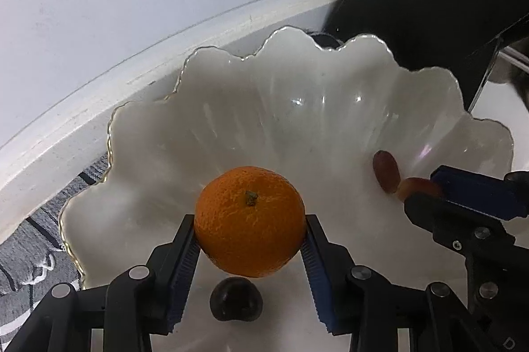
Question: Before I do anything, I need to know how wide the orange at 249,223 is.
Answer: Close to 0.042 m.

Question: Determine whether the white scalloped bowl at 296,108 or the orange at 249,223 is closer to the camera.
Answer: The orange is nearer.

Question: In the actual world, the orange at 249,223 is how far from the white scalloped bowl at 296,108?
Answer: It comes to 0.114 m.

